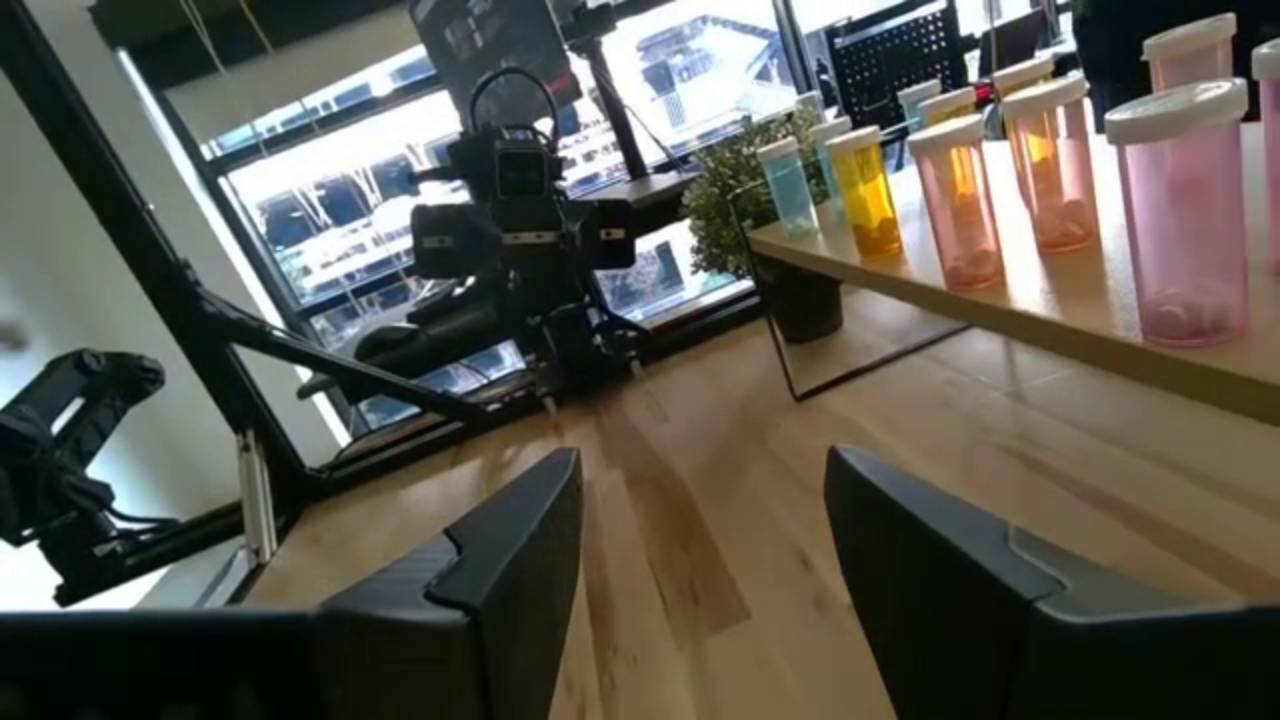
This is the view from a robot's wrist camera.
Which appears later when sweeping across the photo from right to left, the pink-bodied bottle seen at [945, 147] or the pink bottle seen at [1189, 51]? the pink-bodied bottle
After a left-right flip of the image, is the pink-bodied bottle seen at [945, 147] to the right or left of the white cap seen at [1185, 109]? right
